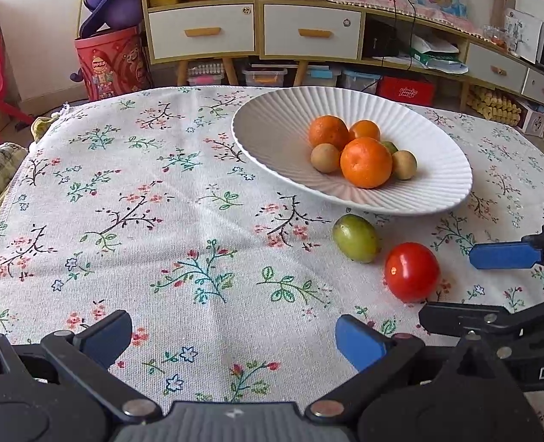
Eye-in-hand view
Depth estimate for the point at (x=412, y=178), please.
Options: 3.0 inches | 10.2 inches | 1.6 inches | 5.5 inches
10.2 inches
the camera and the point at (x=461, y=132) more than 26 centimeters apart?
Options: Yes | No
Yes
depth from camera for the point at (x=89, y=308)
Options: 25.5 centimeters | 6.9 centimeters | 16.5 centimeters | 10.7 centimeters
16.5 centimeters
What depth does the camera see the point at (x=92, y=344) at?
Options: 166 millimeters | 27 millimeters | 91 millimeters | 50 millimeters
91 millimeters
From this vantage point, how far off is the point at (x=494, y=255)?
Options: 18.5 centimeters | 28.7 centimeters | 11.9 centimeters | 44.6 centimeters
18.5 centimeters
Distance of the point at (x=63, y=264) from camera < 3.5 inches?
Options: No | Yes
No
